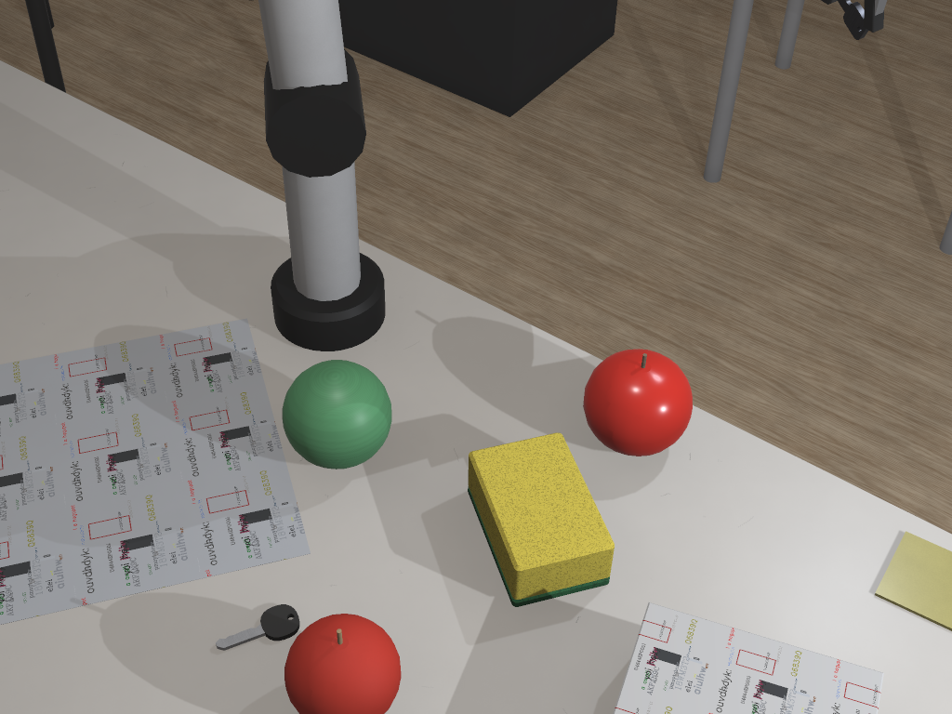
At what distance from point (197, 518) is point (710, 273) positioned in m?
1.298

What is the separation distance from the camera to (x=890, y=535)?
79.0 cm

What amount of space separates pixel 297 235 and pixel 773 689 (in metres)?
0.403

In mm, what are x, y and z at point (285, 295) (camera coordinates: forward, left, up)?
(881, 127, 41)

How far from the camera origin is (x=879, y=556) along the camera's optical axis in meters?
0.779

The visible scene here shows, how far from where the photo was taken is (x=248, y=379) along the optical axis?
873 mm

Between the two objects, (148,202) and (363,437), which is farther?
(148,202)

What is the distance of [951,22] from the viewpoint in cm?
249.2

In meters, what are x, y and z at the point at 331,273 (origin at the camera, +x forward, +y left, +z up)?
(0.862, 0.094, 0.054)

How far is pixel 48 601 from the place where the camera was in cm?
74.5

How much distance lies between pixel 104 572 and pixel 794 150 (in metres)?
1.675

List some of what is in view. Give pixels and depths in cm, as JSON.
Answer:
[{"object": "key", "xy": [268, 628], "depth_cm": 73.1}]

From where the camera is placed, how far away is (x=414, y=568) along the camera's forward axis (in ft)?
2.515

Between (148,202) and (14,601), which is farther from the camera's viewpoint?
(148,202)

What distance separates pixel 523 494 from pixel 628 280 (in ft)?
3.995

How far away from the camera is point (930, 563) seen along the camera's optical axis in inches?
30.45

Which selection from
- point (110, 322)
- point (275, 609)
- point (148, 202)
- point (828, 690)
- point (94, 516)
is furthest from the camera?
point (148, 202)

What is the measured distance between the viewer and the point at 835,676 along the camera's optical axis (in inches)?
26.43
